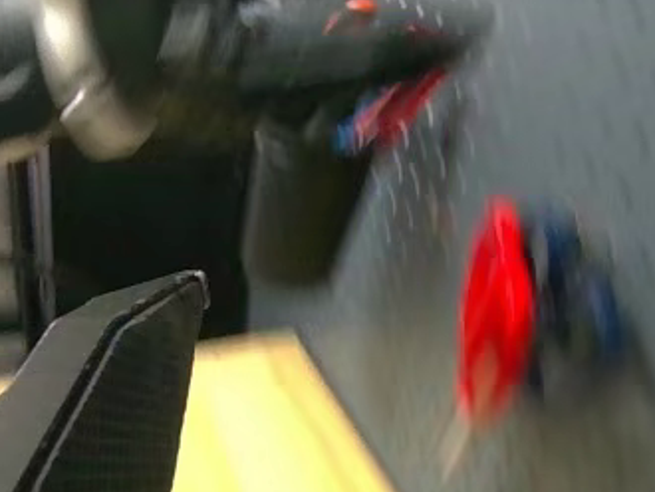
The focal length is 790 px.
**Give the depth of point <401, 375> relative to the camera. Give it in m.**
~0.52 m

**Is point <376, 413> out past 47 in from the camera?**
no

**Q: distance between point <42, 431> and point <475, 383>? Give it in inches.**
~11 in

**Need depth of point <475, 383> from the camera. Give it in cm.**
~34 cm

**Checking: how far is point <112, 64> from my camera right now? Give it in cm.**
~24 cm

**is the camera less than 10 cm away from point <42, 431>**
yes

